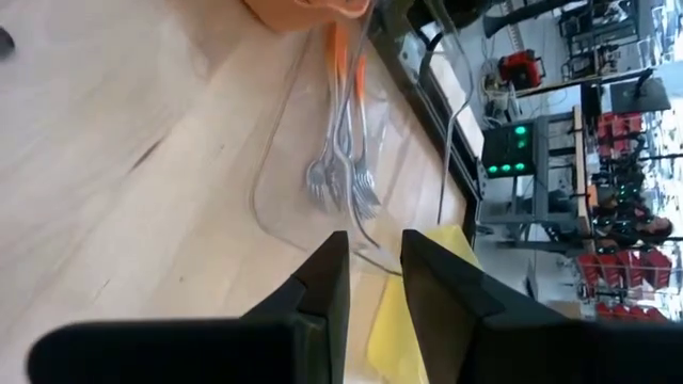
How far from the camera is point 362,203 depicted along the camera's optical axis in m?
0.383

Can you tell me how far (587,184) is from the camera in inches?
112.84

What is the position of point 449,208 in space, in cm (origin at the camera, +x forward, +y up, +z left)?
(57.2, -3.1, -18.2)

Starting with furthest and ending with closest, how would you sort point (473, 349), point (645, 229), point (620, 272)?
point (620, 272) → point (645, 229) → point (473, 349)

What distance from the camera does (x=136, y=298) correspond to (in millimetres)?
200

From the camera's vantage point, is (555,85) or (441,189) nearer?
(441,189)

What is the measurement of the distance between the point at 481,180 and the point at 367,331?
39.7 cm

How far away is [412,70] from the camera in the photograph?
454 mm

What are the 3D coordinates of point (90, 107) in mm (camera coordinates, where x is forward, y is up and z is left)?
(190, 46, 139)

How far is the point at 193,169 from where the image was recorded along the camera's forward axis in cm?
23.4

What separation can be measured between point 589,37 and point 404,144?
17.976 ft

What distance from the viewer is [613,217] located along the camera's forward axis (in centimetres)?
320.5

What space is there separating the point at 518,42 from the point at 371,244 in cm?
459.3

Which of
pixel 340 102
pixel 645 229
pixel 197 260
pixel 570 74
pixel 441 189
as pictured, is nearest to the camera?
pixel 197 260

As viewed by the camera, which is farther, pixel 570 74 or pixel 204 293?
pixel 570 74

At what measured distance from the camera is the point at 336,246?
0.291 ft

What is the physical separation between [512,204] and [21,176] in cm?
372.3

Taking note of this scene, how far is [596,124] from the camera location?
341.6cm

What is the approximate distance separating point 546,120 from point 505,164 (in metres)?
0.660

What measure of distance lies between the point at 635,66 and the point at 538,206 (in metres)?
2.419

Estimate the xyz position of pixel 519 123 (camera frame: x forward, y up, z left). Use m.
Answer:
(3.348, 0.647, -1.744)

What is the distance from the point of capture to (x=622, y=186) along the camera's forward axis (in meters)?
3.361

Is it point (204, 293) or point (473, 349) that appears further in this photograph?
point (204, 293)
